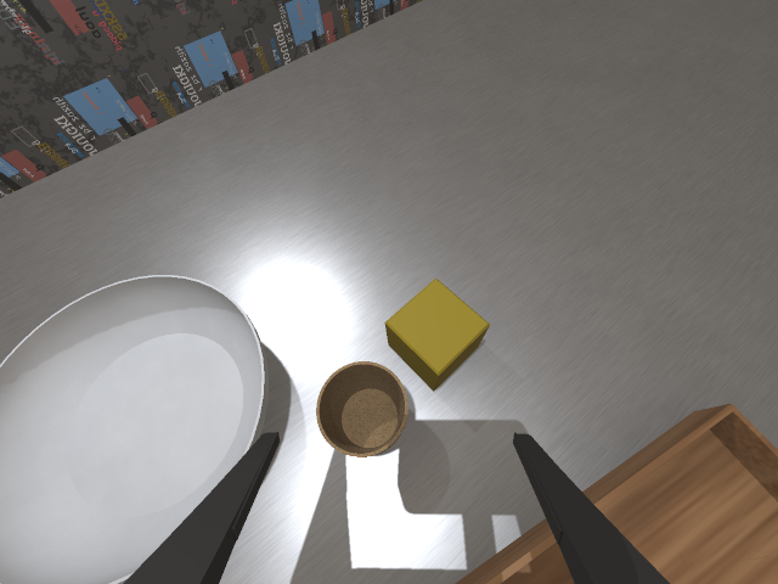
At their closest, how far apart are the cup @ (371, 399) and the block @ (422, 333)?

0.018 m

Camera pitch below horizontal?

62°

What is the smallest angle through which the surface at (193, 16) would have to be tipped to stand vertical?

0°

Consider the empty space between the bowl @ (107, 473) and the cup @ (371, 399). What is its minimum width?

0.033 m

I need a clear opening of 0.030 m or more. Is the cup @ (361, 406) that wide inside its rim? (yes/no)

yes

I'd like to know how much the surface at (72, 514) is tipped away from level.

34°

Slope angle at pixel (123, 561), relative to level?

54°

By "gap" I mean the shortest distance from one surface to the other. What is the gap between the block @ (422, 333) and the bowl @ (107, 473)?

0.079 m

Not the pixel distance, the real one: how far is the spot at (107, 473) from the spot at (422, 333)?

0.223 m

